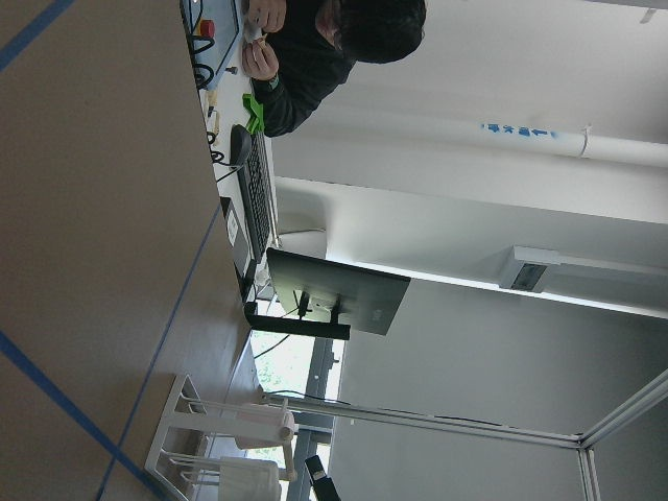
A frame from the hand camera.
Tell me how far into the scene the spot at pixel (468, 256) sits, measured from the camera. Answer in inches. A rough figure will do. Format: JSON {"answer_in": 107}
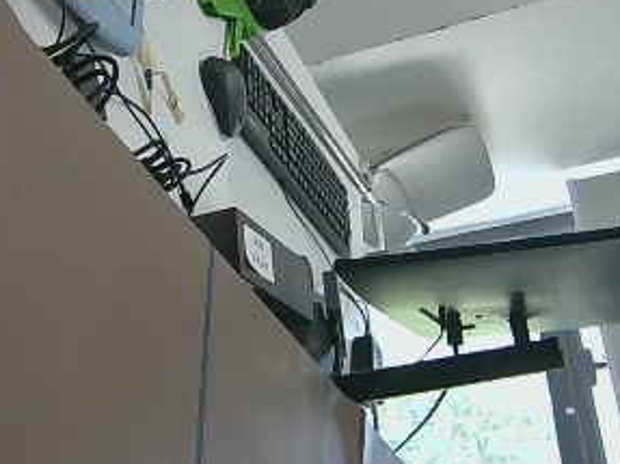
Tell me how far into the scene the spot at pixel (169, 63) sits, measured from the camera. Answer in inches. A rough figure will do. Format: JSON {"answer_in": 46}
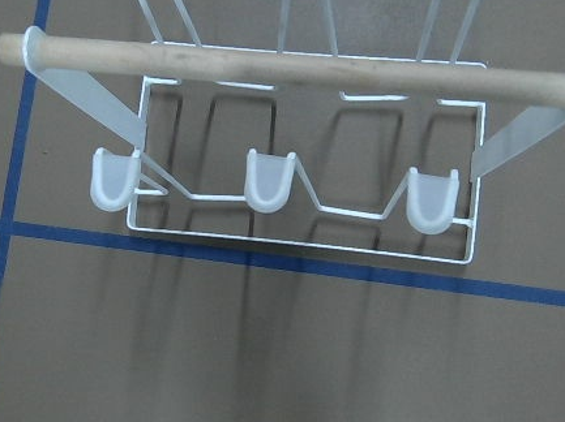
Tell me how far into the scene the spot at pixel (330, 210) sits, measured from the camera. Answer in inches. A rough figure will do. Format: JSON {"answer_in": 16}
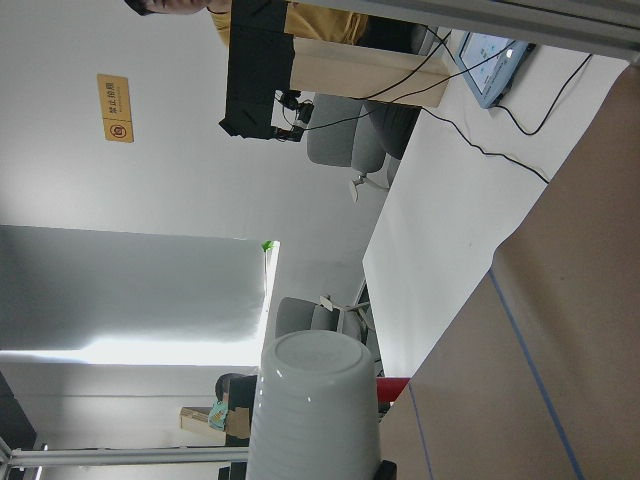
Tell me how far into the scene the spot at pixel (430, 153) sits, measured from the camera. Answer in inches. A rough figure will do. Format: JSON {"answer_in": 49}
